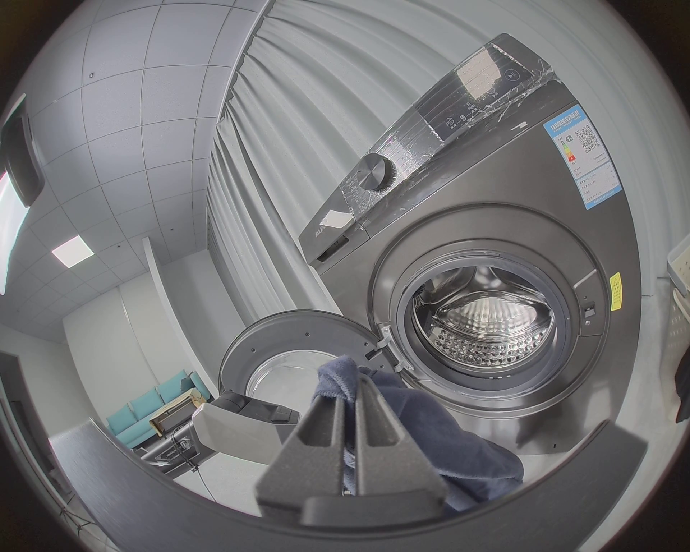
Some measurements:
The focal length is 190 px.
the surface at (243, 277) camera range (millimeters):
2190
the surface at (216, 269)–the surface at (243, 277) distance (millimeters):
2244
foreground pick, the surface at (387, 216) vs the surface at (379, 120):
surface at (387, 216)
